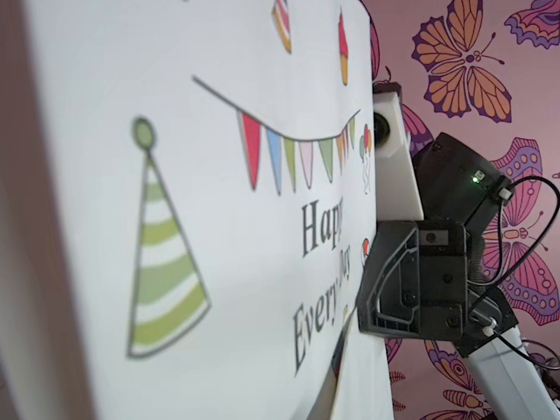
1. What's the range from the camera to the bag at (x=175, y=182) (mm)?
Roughly 52 mm from the viewpoint.
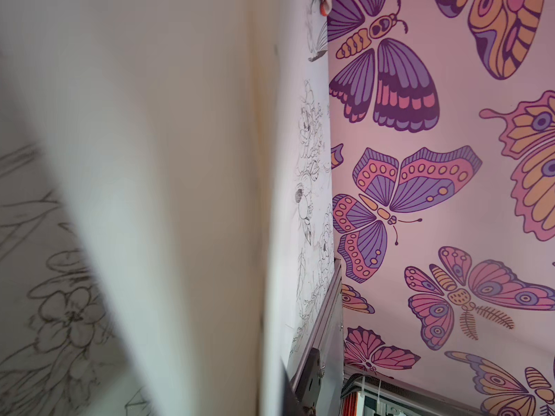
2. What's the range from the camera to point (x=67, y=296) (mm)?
Roughly 73 mm from the viewpoint.
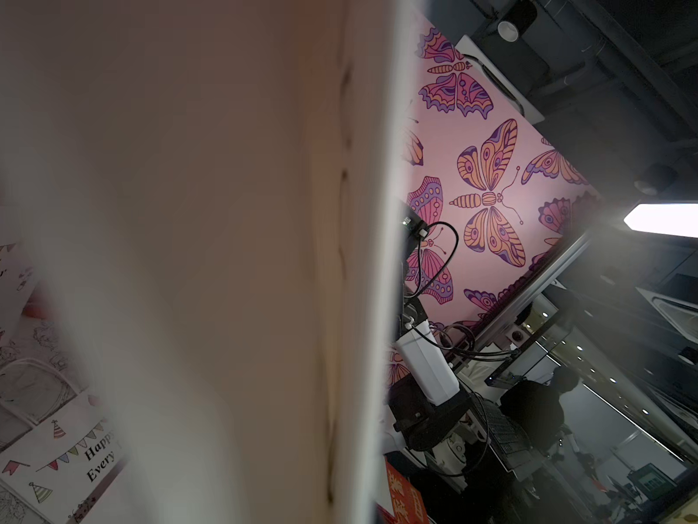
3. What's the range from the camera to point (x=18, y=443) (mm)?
Roughly 371 mm from the viewpoint.
